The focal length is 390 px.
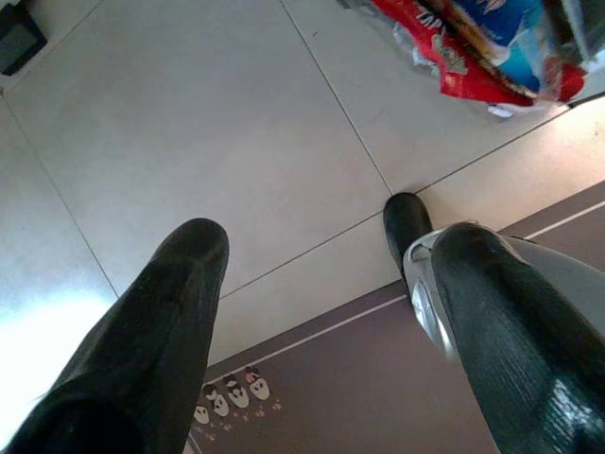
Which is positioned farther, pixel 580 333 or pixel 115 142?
pixel 115 142

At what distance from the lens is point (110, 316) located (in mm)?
64

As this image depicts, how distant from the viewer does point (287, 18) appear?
1.958 ft

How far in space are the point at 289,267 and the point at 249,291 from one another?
0.090 meters

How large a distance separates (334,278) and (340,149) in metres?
0.212

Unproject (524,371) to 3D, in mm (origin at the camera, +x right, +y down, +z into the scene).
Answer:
(35, 24, 62)

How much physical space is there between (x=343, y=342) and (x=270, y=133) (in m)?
0.373

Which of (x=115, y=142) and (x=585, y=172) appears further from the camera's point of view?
(x=115, y=142)

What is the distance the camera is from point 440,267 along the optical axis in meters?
0.100

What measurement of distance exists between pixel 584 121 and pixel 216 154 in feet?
1.821

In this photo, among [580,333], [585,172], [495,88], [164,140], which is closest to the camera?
[580,333]

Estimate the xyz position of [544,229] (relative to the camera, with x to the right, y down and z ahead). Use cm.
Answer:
(36.1, 0.6, 57.4)

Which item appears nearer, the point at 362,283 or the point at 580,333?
the point at 580,333

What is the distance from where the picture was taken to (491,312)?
2.81 inches

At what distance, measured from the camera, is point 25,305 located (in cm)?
80.6

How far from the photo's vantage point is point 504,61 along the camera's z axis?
42.1 cm

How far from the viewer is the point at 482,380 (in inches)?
3.03

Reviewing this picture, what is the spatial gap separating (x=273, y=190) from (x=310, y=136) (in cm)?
10.7

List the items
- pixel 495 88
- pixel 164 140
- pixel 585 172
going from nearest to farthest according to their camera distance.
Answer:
pixel 495 88, pixel 585 172, pixel 164 140

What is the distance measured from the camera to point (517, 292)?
2.71 inches

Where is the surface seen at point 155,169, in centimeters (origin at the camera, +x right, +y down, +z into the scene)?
(-26.1, -9.8, 67.6)

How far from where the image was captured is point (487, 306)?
0.073 m

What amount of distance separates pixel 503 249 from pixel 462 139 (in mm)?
541
